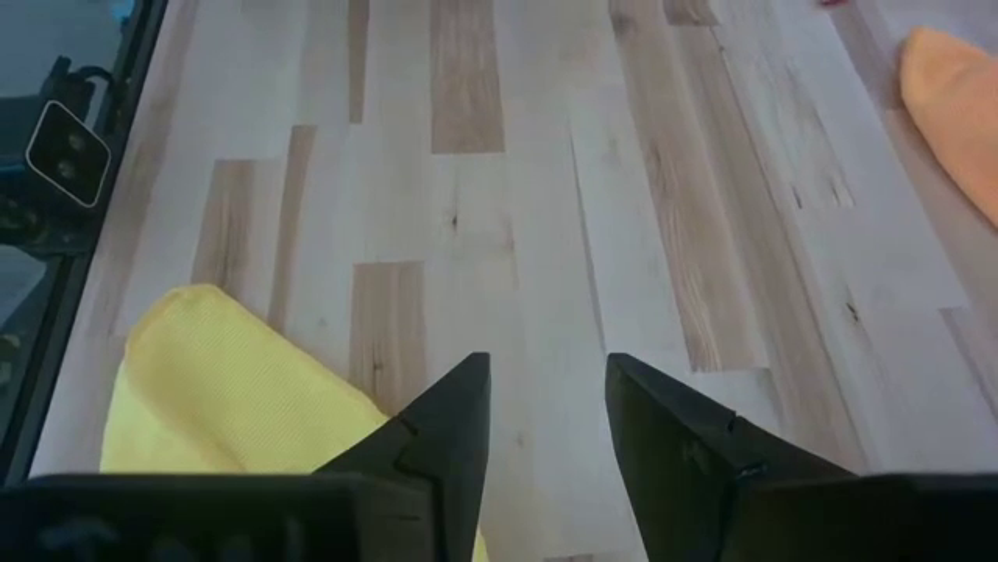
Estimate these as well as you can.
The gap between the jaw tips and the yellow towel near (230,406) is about 0.20 metres.
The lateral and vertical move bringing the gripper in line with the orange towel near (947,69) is 0.30 metres to the right and 0.07 metres up.
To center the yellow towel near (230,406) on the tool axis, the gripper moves 0.14 metres to the left and 0.08 metres down.
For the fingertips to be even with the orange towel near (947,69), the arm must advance 0.29 metres.
